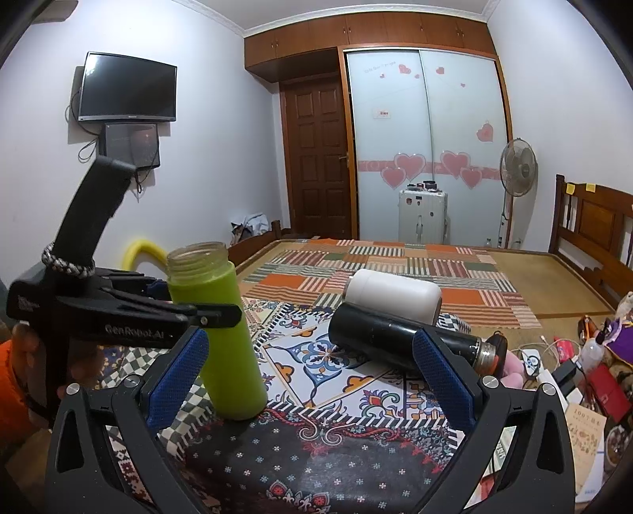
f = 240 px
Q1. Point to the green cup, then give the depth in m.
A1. (224, 336), 0.19 m

